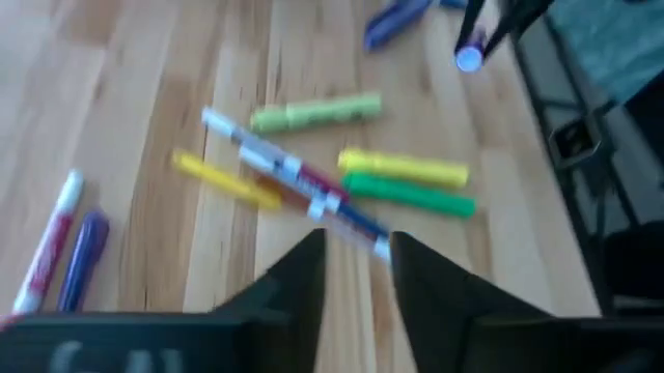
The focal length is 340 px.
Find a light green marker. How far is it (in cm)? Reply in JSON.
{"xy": [292, 117], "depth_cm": 28.5}
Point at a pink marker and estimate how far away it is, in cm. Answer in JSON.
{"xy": [33, 290], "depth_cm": 19.0}
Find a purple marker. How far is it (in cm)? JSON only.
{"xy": [93, 233], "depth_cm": 21.3}
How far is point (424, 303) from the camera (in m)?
0.078
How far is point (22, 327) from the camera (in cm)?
3.4
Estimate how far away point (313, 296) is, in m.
0.072
